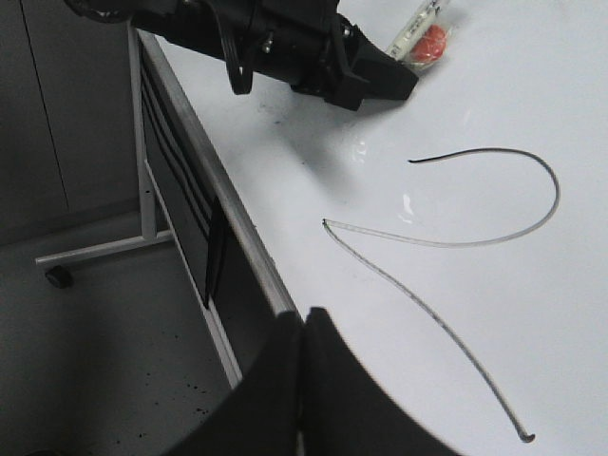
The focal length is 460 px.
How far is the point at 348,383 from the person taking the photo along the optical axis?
3.13 inches

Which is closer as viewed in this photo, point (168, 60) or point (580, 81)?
point (580, 81)

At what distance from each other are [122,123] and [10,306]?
61.0cm

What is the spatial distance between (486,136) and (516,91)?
0.036 meters

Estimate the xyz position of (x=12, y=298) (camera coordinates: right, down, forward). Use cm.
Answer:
(-77.3, 21.1, 123.0)

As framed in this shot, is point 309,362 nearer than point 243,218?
Yes

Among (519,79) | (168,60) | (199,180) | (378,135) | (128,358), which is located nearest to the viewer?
(519,79)

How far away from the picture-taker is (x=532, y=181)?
0.308 meters

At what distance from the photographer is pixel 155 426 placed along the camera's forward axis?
105.7 centimetres

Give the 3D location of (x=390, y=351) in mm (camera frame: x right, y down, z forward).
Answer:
(59, 96, 333)

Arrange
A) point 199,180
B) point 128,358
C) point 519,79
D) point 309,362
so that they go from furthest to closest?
1. point 128,358
2. point 199,180
3. point 519,79
4. point 309,362

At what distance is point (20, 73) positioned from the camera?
0.844 meters

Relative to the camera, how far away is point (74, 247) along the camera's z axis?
49.65 inches

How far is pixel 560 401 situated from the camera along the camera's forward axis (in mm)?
271

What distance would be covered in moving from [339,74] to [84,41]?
699 millimetres

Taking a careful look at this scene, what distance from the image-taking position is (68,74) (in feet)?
2.865

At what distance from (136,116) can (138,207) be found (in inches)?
14.45

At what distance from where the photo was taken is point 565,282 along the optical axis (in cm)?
28.4

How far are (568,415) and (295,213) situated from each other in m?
0.243

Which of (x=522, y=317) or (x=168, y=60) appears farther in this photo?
(x=168, y=60)

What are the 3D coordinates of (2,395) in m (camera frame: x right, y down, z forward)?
(-0.719, 0.418, 1.101)

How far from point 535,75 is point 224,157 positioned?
288 mm

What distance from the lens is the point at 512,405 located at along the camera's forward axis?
0.932 feet
